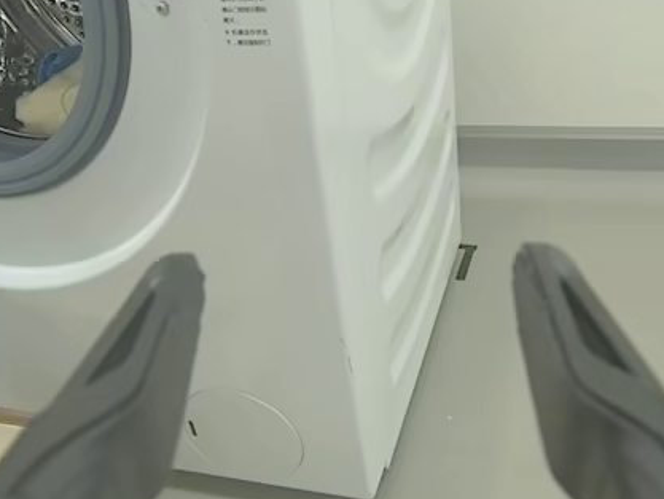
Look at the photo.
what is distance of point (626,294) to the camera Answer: 912 mm
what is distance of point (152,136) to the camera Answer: 547 mm
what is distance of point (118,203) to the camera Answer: 594 mm
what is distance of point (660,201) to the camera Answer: 1074 mm
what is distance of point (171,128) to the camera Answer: 536 mm
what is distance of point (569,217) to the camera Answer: 1072 mm
